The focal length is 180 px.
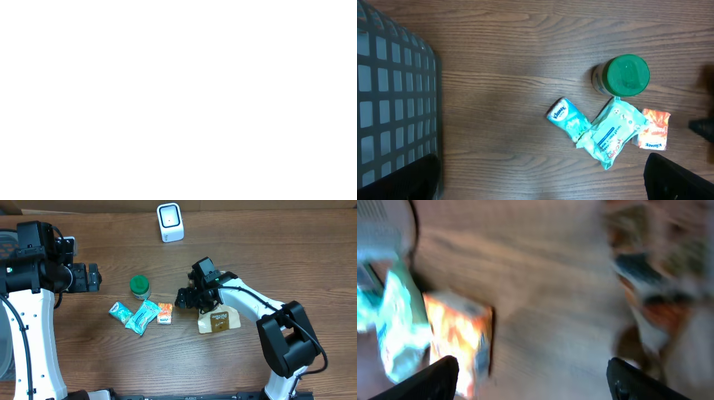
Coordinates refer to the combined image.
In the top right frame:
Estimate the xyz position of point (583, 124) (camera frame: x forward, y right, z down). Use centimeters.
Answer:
(33.0, 8.6, 4.3)

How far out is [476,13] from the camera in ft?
1.178

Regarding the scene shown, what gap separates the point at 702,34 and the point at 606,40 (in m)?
0.183

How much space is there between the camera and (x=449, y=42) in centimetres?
36.4

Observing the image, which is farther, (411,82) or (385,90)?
(411,82)

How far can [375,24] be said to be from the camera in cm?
19.1

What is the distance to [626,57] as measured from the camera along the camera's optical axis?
0.271 metres

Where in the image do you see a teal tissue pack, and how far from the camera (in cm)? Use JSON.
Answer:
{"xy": [568, 116], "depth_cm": 32.9}

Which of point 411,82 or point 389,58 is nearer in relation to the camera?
point 389,58

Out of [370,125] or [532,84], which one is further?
[532,84]

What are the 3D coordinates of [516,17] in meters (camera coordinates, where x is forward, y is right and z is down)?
(0.357, -0.039, -0.164)

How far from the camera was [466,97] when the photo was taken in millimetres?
368

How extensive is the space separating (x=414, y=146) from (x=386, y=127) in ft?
0.217

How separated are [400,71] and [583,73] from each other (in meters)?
0.297

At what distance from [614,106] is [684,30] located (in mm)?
202

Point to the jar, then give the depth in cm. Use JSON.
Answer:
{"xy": [625, 75], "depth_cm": 27.2}

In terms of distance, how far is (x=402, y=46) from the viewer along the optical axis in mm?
233

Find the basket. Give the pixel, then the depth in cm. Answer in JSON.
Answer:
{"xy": [390, 95], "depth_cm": 21.2}

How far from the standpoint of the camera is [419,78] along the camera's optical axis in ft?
0.897

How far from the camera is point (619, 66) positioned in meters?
0.271
